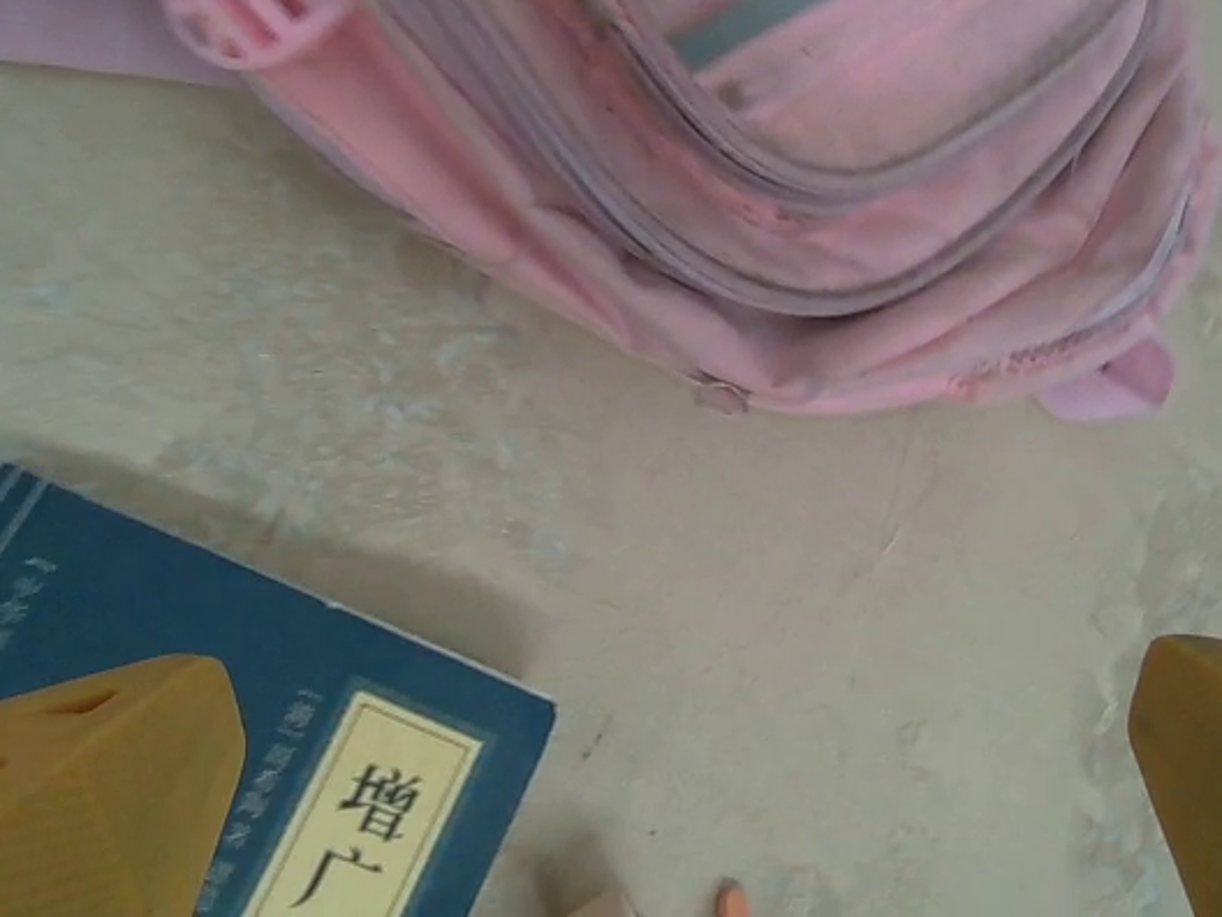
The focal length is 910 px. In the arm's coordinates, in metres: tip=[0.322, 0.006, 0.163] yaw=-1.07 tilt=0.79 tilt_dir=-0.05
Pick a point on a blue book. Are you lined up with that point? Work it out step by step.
Blue book: at (283, 654)
Where the gripper would land if lowered vertically: (391, 594)
Error right in the picture ≈ -0.025 m
Error up in the picture ≈ -0.011 m
Picture right, in the arm's axes = (cos(yaw), sin(yaw)) = (cos(-1.07), sin(-1.07)) = (0.480, -0.877)
Picture up, in the arm's axes = (-sin(yaw), cos(yaw)) = (0.877, 0.480)
Move = error right · picture right + error up · picture up = -0.025 · (0.480, -0.877) + (-0.011) · (0.877, 0.480) = (-0.022, 0.017) m
Target = tip + move = (0.322, 0.006) + (-0.022, 0.017) = (0.300, 0.023) m
Length of the move = √((-0.022)² + 0.017²) = 0.028 m
Lined up (within 0.02 m)? 0.028 ≥ 0.02, so no
